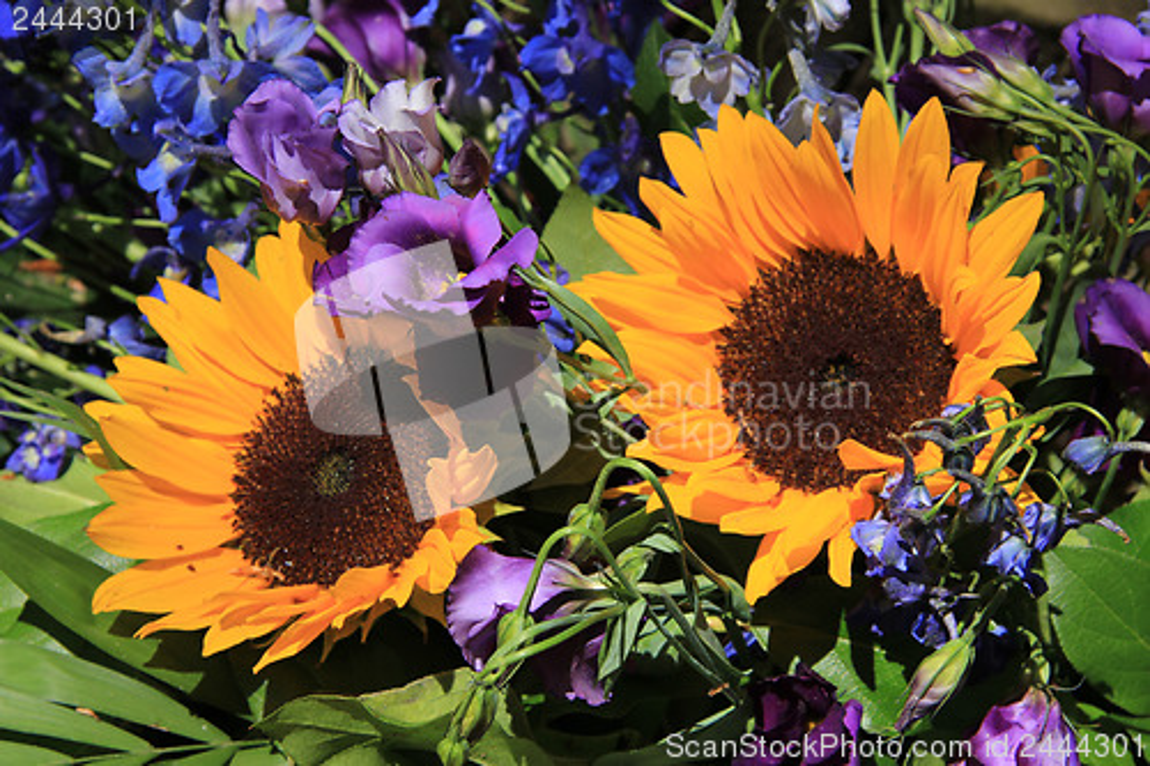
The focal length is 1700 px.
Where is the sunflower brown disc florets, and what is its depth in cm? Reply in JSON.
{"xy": [831, 364], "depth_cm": 49.2}
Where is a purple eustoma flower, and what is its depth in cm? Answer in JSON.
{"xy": [412, 272], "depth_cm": 42.2}
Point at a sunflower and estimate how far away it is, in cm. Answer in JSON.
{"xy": [808, 320], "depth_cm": 49.7}
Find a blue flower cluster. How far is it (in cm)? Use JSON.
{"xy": [951, 534], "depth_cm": 41.5}
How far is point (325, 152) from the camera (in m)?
0.444
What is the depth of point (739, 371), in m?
0.494
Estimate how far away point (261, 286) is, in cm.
48.9
